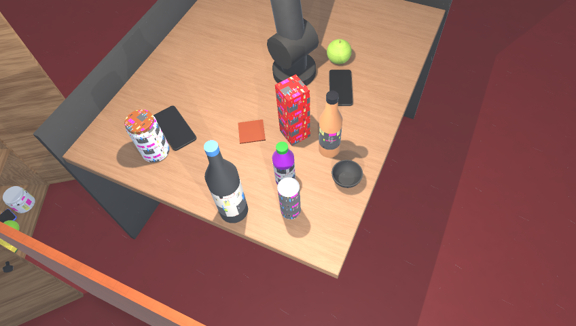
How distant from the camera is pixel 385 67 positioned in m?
1.37

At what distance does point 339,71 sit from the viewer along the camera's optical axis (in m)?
1.36

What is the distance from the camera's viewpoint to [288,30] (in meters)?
1.19

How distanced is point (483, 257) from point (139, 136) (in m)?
1.35

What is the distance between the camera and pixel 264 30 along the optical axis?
149.8 centimetres

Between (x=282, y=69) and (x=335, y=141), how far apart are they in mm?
340

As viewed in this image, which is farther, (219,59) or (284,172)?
(219,59)

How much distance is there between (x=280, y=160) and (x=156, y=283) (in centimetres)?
92.2

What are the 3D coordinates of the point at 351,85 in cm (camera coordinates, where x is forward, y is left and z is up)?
(132.9, -19.9, 24.1)

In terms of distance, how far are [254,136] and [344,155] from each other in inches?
10.55

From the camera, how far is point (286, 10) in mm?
1142

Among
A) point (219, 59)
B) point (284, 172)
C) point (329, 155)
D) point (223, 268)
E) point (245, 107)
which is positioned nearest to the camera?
point (284, 172)

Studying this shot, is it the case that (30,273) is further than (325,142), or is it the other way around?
(30,273)

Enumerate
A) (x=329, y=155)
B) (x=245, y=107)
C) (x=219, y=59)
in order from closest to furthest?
(x=329, y=155) → (x=245, y=107) → (x=219, y=59)

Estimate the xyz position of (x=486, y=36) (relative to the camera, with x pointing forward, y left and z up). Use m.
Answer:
(2.299, -1.071, 0.685)

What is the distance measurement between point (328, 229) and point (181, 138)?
0.51 metres

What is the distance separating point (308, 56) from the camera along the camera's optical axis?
1.37m

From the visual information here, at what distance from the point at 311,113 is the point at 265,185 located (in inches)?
10.99

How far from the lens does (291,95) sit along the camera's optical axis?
1.07m

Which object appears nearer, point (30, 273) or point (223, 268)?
point (30, 273)

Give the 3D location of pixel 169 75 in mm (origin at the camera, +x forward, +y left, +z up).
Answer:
(1403, 391, 288)

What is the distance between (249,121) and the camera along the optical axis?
127.8 cm

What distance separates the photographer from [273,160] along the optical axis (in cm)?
107.2
